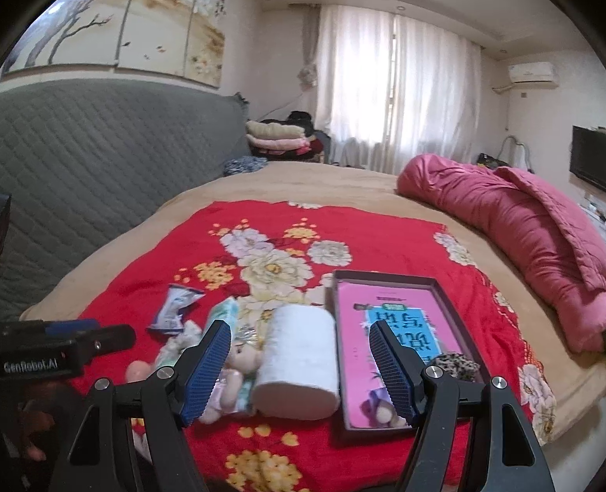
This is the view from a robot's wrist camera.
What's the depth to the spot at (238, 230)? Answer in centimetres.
66.2 cm

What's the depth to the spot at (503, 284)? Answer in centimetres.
49.6 cm

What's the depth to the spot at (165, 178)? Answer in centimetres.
88.7 cm

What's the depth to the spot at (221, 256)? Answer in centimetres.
53.2 cm

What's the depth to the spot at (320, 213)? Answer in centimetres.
77.9 cm

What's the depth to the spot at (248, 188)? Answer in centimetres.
106.3 cm

